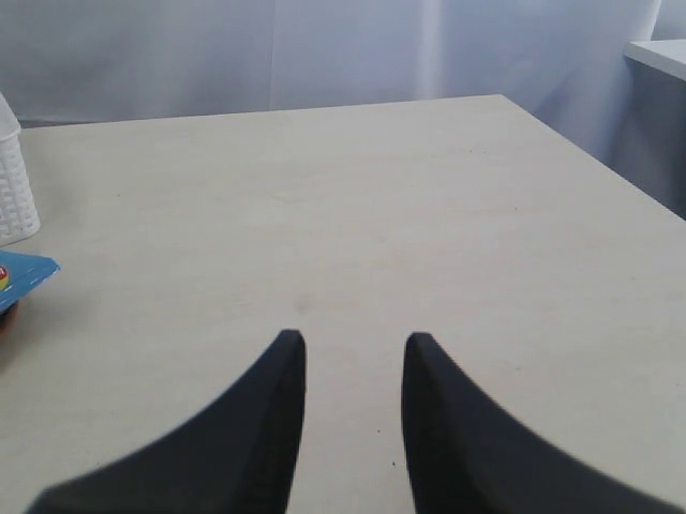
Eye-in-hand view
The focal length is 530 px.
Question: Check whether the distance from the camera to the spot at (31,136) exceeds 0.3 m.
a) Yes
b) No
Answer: a) Yes

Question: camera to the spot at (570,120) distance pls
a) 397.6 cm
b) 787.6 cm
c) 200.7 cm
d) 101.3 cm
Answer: d) 101.3 cm

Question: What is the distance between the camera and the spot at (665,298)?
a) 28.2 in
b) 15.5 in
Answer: b) 15.5 in

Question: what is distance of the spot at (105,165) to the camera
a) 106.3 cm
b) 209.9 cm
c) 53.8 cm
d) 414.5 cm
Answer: c) 53.8 cm

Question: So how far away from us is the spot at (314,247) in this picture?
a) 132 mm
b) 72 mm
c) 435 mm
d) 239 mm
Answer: c) 435 mm

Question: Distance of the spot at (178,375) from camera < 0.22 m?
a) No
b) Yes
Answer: a) No

